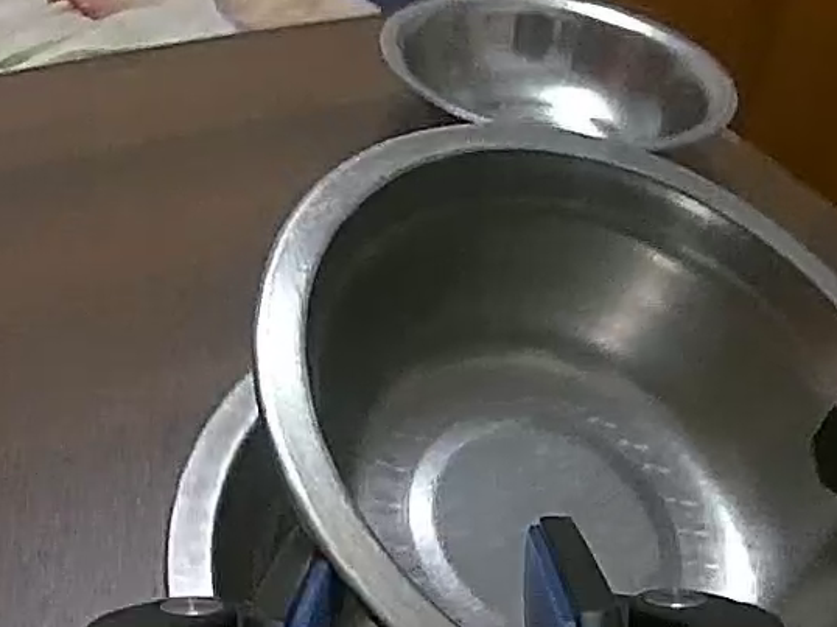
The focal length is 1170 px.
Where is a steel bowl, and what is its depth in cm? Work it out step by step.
Position in the image: (490, 56)
Opposite edges: (381, 37), (734, 92)
Span in the image = √((734 - 381)² + (92 - 37)²) = 357 px
Real span ≈ 13.7 cm
Depth = focal length · real span / span in the image = 1170 · 13.7 / 357 = 44.9 cm
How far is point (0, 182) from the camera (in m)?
0.384
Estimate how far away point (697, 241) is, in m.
0.232
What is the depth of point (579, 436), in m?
0.223
